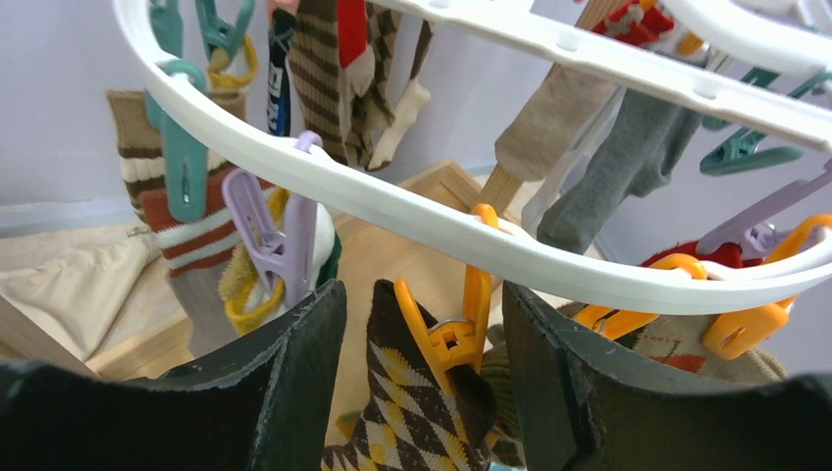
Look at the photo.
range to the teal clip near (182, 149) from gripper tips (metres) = 0.106
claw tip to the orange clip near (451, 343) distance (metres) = 0.021
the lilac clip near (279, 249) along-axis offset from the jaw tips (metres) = 0.013
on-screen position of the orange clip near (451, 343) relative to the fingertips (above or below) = below
